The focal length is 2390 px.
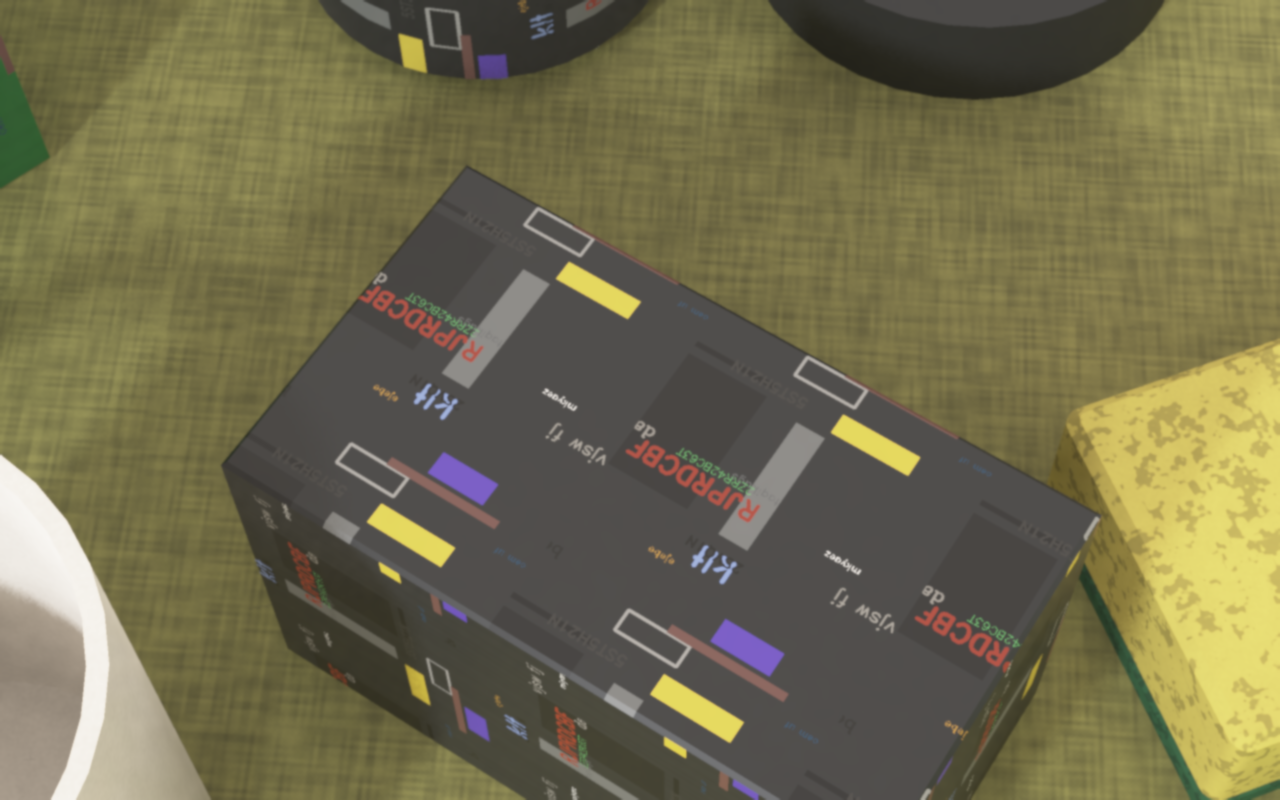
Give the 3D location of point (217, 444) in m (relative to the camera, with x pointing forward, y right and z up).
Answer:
(0.448, -0.079, -0.008)

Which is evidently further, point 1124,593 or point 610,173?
point 610,173

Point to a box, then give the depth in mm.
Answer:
(642, 534), 356 mm

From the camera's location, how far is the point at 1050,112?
0.48m

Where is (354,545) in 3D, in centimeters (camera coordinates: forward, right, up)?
(35.6, -4.3, -2.2)

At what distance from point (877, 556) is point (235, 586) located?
0.14 meters

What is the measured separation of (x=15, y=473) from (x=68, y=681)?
0.302ft

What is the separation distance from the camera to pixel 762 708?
13.49 inches

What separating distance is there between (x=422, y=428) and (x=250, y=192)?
12.7 centimetres

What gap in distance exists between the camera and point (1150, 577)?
0.40 meters

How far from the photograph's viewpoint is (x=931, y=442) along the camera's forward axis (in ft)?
1.19

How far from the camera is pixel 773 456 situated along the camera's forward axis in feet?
1.19

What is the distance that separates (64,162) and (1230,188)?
232mm

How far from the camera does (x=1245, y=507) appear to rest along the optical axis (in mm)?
402

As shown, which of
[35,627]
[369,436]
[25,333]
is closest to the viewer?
[369,436]

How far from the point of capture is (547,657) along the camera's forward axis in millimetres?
347

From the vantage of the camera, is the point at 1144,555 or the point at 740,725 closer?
the point at 740,725

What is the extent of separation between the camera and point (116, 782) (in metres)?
0.33
